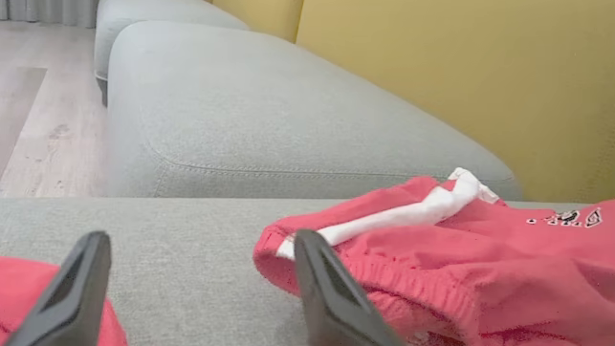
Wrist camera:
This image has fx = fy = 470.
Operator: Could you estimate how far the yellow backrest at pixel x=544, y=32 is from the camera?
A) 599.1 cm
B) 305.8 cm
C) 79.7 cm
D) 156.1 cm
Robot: C)
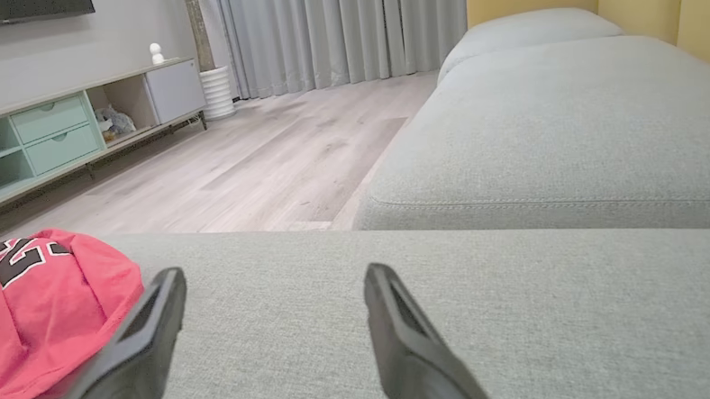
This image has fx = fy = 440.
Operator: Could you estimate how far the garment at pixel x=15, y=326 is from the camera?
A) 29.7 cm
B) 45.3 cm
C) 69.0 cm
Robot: A)
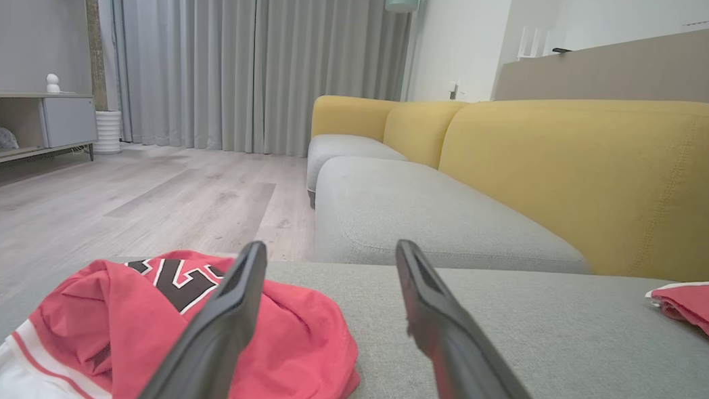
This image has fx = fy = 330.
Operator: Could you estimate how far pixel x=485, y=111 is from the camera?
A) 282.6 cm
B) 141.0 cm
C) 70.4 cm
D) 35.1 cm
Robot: B)
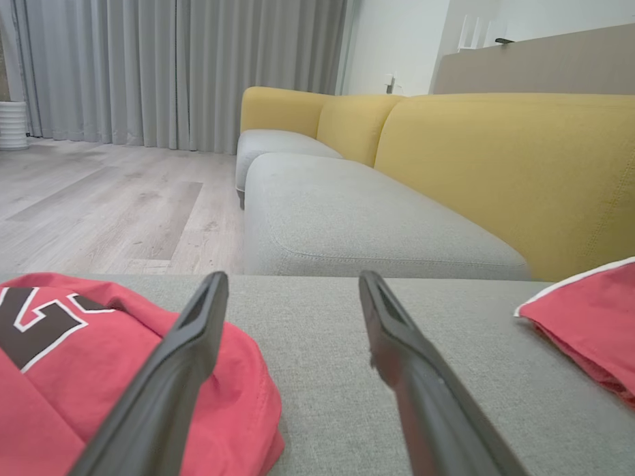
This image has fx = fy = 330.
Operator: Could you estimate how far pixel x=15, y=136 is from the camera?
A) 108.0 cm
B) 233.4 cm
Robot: B)
